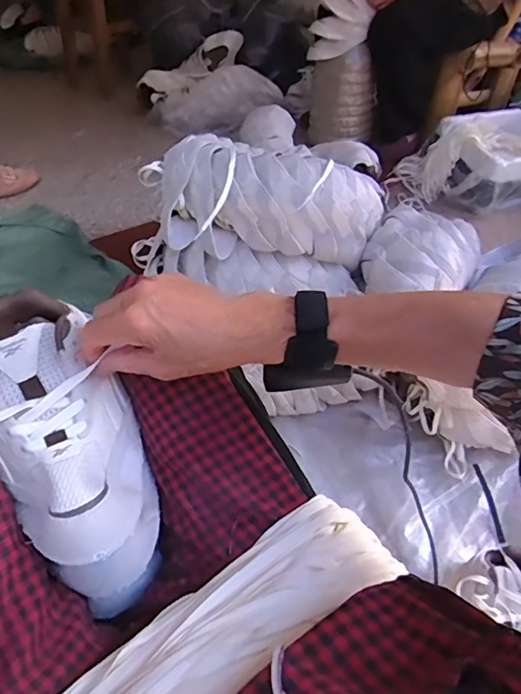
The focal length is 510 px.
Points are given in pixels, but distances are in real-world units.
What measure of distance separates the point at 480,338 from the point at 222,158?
0.589 m

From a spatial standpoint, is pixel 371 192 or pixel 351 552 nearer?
pixel 351 552

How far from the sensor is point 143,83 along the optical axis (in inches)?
65.44

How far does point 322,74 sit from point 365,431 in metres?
1.069

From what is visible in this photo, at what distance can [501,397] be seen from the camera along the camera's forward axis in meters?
0.343

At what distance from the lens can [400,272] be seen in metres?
0.788

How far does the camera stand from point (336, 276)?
34.23 inches

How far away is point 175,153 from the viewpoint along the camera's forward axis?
83.0 cm

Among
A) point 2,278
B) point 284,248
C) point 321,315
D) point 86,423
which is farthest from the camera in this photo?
point 2,278

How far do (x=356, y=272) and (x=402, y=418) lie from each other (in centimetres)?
27.8

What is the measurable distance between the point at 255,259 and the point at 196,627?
1.942 ft

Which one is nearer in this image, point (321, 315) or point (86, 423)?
point (321, 315)

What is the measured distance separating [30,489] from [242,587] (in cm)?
17.2

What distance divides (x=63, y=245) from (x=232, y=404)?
845 mm

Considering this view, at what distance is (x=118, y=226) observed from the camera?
123.1 cm

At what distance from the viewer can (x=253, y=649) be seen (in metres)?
0.313

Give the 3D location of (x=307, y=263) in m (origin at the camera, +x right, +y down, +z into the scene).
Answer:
(0.077, -0.140, 0.845)

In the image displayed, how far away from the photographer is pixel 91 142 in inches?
61.65

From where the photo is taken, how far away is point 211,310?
37.1 cm

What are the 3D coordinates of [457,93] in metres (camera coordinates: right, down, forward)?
(0.591, -0.764, 1.502)

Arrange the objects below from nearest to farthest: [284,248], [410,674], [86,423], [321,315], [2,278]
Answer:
1. [410,674]
2. [321,315]
3. [86,423]
4. [284,248]
5. [2,278]

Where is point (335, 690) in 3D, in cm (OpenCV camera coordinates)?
(3.4, 15.7, 24.5)

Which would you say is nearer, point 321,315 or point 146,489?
point 321,315
